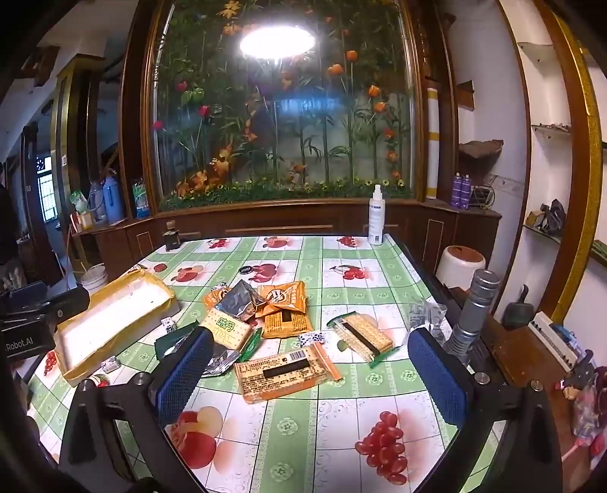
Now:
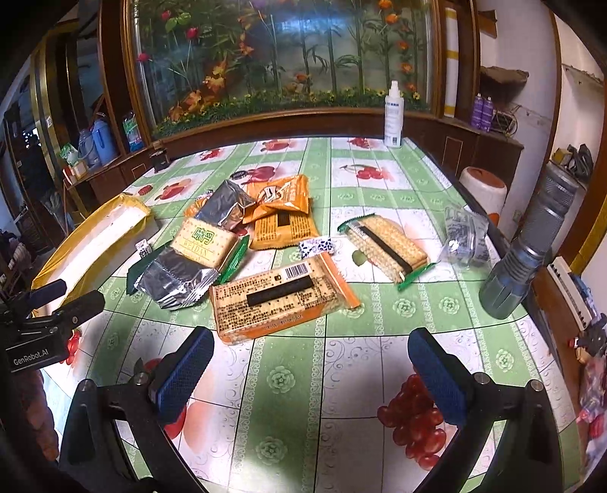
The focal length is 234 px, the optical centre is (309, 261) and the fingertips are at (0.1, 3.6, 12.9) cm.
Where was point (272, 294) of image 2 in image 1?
[281, 370]
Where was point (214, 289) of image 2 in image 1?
[238, 365]
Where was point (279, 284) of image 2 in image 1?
[285, 364]
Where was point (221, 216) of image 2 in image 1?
[238, 310]
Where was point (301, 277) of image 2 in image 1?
[301, 359]
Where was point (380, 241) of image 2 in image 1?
[357, 333]
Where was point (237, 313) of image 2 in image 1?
[256, 382]
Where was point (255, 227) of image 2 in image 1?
[265, 320]
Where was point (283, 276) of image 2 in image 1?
[288, 358]
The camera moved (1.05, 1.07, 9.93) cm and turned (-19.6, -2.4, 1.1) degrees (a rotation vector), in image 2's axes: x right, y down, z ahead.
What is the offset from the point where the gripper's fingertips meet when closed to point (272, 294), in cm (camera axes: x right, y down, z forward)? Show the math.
In image 1: (281, 370)
Lens distortion: too large to triangulate
Estimated depth ≈ 19.9 cm
Right of the camera = (x - centre x) × depth / focal length = (272 - 309) × 19.9 / 234 = -3.1 cm
Down from the camera = (y - centre y) × depth / focal length = (294 - 261) × 19.9 / 234 = 2.8 cm
From the fingertips = (right, down, depth) - fingertips = (-3.1, 2.8, 19.9) - (0.1, 3.6, 12.9) = (-3.2, -0.8, 7.0) cm
Between the fingers? no
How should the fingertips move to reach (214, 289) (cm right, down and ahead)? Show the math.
In image 1: (238, 365)
Lens distortion: too large to triangulate
Estimated depth ≈ 20.8 cm
Right of the camera ≈ -9.0 cm
Down from the camera ≈ 2.7 cm
From the fingertips = (right, down, depth) - fingertips = (-9.0, 2.7, 20.8) - (0.1, 3.6, 12.9) = (-9.1, -0.9, 7.9) cm
Between the fingers? no
